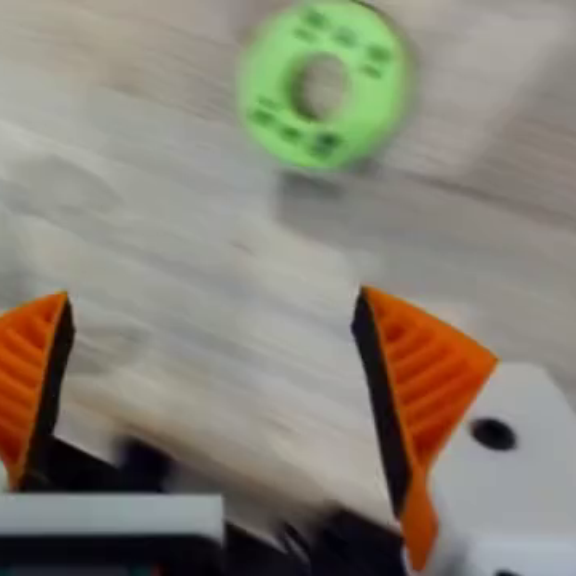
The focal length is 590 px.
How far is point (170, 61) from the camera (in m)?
0.366
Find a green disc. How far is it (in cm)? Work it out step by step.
Pixel: (335, 29)
Edges: (239, 84), (407, 84)
Size in the image = 407 - 239 = 168 px
Actual size ≈ 9.0 cm
Distance = focal length × actual size / size in the image = 590 × 9.0 / 168 = 31.6 cm
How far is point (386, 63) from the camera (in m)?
0.298
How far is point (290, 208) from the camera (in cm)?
36.6
